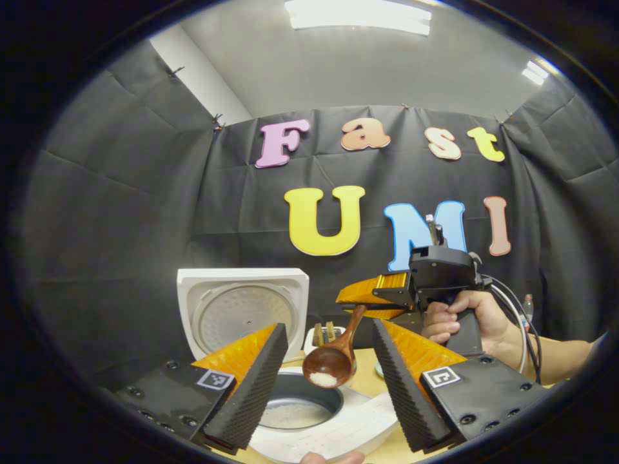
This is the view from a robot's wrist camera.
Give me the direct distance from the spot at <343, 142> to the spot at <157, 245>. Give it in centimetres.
105.0
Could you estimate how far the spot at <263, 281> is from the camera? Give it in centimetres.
34.9
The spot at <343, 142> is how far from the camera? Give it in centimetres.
96.0
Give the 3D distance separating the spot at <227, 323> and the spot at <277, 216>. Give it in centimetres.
65.7
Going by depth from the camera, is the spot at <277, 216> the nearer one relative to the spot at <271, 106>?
Yes.
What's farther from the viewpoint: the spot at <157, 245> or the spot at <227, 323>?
spot at <157, 245>
